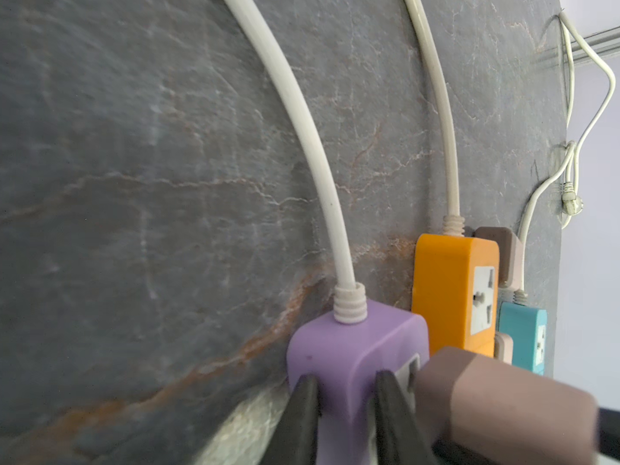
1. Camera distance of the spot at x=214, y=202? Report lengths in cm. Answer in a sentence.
It's about 9.1 cm away.
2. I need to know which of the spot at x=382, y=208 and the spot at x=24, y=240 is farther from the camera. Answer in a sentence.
That's the spot at x=382, y=208.
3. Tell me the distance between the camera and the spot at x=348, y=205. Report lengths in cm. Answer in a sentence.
It's roughly 12.8 cm from the lens.
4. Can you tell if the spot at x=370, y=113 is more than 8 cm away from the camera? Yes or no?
yes
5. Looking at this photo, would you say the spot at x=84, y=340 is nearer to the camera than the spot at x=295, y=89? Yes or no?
yes
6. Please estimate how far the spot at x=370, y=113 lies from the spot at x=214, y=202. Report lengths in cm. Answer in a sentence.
It's about 8.5 cm.
